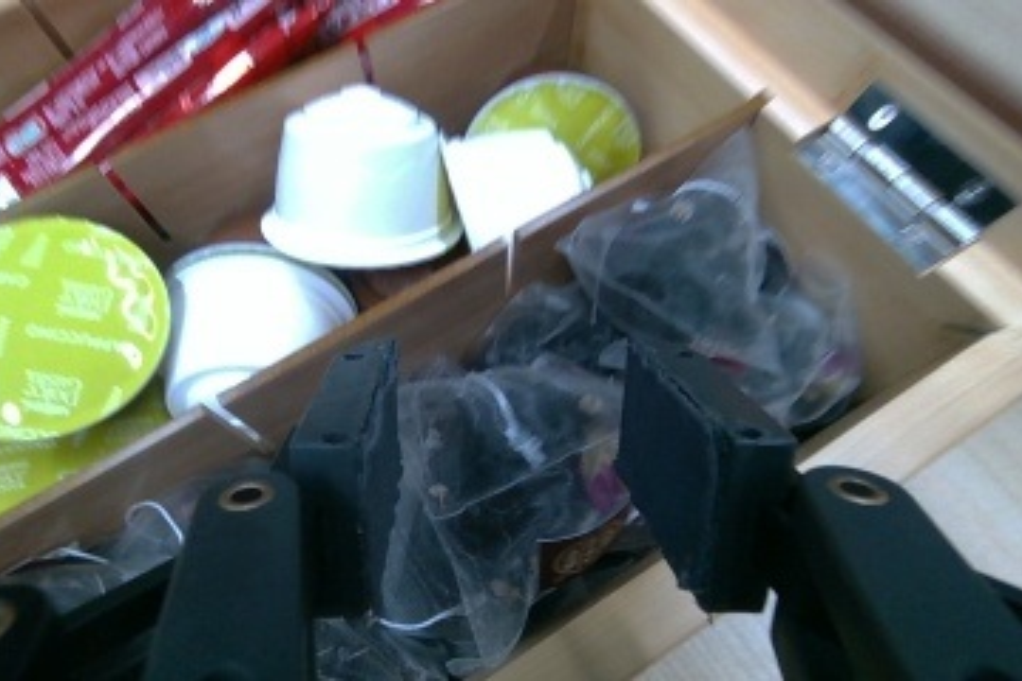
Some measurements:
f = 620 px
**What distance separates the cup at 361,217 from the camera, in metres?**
0.145 metres

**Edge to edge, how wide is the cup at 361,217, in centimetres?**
4.0 centimetres

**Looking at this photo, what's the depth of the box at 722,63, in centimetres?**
14.6 centimetres

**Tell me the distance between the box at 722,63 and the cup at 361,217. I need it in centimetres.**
9.3 centimetres

